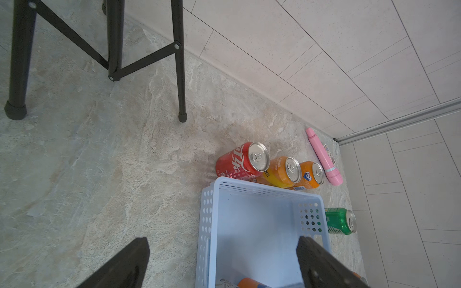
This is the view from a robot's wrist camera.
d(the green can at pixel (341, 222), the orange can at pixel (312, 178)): 145mm.
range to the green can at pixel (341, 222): 407mm.
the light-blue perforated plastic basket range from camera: 386mm.
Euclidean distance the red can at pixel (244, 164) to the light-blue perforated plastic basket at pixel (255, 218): 167mm.
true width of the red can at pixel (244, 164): 60mm.
